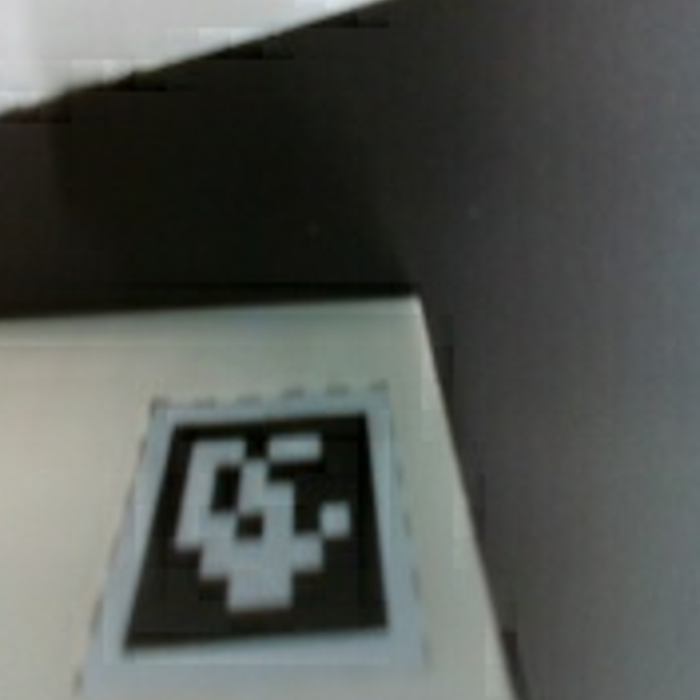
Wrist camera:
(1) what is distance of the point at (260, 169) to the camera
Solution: 7.7 cm
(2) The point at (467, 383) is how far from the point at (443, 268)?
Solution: 1.0 cm
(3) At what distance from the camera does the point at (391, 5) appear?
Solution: 7.3 cm
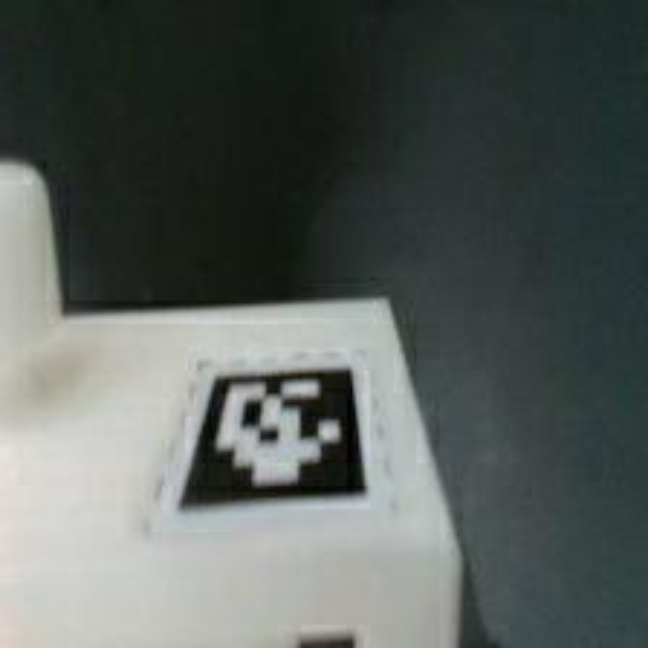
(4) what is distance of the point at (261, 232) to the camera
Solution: 12.5 cm
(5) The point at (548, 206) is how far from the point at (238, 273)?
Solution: 8.6 cm
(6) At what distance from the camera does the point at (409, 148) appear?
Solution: 12.1 cm
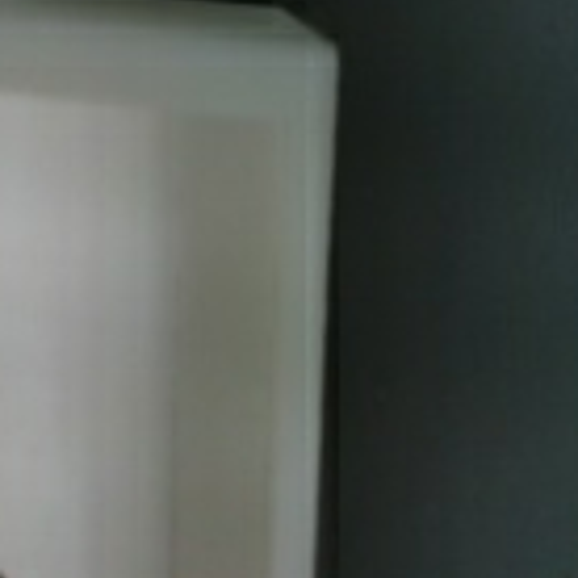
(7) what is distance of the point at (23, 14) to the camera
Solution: 17.1 cm
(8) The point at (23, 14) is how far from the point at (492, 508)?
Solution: 15.6 cm
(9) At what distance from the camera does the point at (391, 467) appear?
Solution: 20.0 cm
